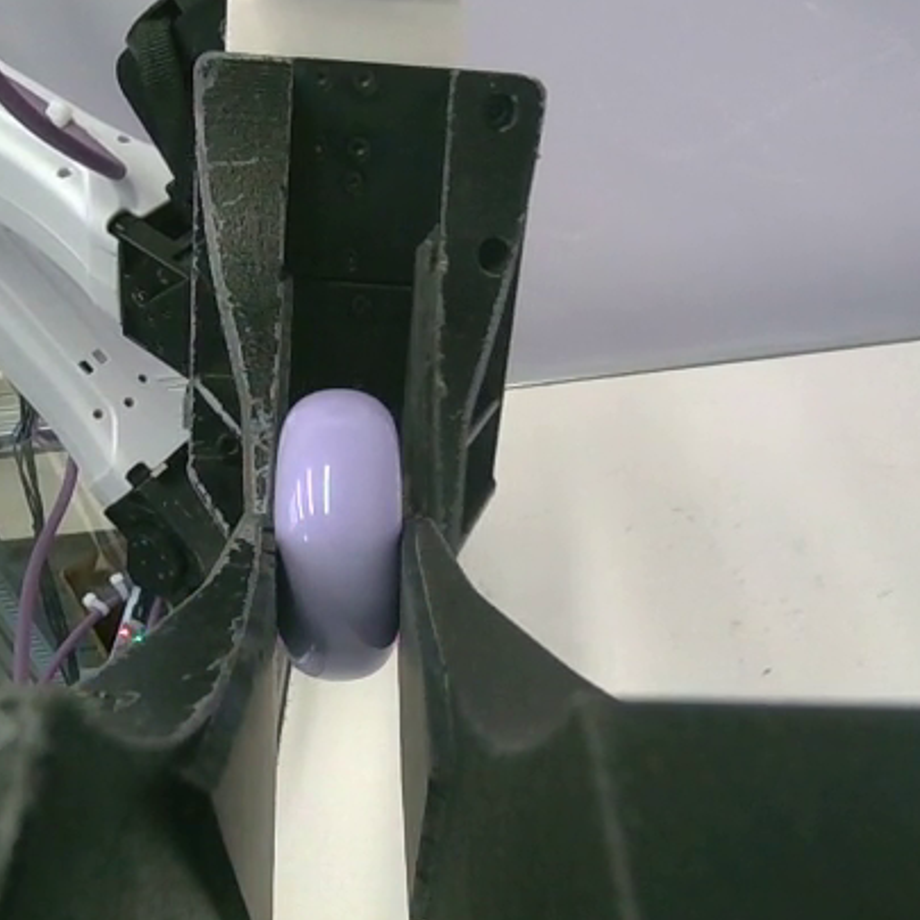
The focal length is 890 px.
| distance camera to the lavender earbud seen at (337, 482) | 5.2 inches |
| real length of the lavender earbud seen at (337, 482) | 1.8 inches |
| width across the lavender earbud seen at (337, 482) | 0.7 inches |
